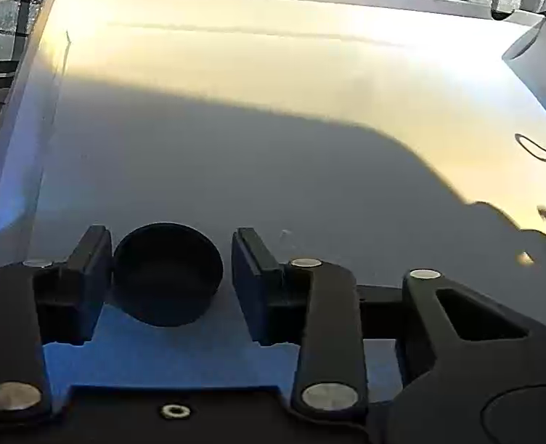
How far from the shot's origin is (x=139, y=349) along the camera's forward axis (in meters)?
0.157

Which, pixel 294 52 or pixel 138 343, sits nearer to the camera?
pixel 138 343

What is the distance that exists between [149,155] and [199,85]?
0.164ft

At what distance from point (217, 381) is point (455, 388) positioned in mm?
100

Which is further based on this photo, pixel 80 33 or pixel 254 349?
pixel 80 33

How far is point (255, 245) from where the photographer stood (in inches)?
5.08

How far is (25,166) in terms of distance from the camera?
0.170 meters

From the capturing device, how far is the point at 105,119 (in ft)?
0.699

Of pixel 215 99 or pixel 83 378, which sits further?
pixel 215 99

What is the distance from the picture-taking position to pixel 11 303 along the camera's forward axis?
0.080 m

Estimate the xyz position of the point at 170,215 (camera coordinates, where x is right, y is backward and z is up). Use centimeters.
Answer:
(-3.6, -18.9, 0.2)

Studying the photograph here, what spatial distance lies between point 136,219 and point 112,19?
0.121 m

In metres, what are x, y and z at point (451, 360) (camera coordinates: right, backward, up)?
(0.026, -0.073, -0.020)

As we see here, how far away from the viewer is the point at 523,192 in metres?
0.236

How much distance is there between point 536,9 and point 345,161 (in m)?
0.208

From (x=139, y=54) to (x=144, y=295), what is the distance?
0.431ft

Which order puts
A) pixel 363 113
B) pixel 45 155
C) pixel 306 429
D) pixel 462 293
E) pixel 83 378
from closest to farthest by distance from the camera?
pixel 306 429 → pixel 462 293 → pixel 83 378 → pixel 45 155 → pixel 363 113

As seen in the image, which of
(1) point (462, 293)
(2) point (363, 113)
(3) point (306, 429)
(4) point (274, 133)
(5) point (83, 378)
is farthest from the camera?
(2) point (363, 113)

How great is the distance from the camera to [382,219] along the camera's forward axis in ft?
0.685

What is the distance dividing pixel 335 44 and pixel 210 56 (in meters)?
0.071

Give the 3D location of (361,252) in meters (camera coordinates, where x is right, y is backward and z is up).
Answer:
(0.032, -0.197, -0.012)

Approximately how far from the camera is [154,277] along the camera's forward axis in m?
0.164

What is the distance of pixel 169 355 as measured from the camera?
6.21 inches
